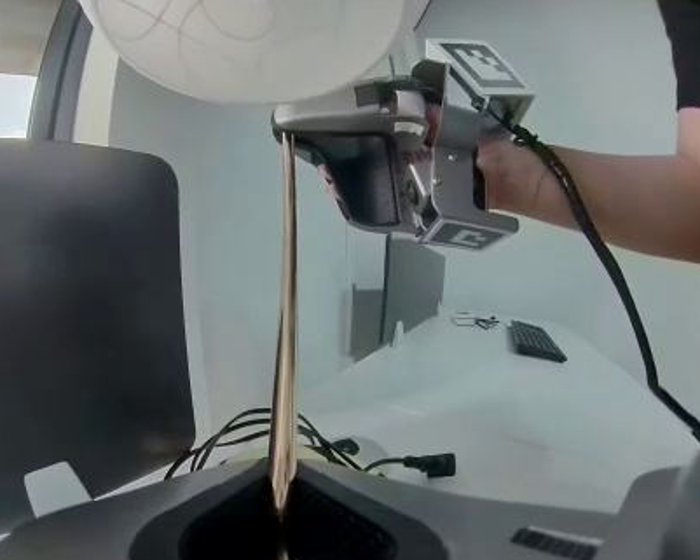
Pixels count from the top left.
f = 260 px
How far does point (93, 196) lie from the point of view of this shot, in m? ~0.106 m
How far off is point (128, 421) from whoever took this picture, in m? ~0.112 m
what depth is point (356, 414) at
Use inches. ~11.4 in
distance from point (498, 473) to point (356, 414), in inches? ~6.4 in
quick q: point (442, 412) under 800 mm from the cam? yes
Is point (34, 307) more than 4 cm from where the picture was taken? yes
